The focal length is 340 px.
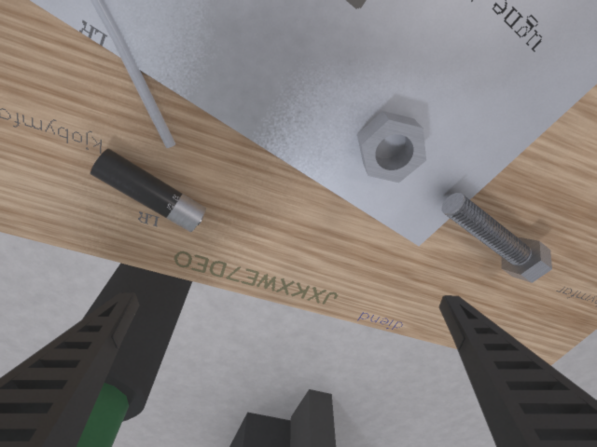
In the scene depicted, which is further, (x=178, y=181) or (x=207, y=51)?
(x=178, y=181)

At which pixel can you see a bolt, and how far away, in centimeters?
(516, 251), 21.5 centimeters

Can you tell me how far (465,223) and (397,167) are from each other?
5.7 cm

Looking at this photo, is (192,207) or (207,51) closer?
(207,51)

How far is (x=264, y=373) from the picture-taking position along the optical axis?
1853mm

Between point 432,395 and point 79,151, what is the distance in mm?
2219

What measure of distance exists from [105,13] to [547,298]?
0.343 m

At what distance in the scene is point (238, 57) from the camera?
0.174 meters

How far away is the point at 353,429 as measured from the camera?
217.0 cm

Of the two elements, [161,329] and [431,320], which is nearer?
[431,320]

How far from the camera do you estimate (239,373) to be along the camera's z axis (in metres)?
1.854

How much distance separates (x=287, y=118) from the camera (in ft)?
0.625

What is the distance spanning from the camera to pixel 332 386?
1.912 m

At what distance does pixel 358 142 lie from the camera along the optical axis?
19.7 centimetres

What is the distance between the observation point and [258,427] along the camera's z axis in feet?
6.581

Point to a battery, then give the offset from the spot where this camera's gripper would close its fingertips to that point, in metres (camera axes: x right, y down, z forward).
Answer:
[147,190], offset (-0.085, -0.047, 0.076)

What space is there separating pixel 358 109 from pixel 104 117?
0.467 feet

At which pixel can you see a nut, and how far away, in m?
(403, 158), 0.193 m

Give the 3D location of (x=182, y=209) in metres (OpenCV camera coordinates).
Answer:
(-0.070, -0.009, 0.207)

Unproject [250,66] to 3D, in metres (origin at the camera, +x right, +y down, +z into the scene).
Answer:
(-0.025, -0.080, 0.176)
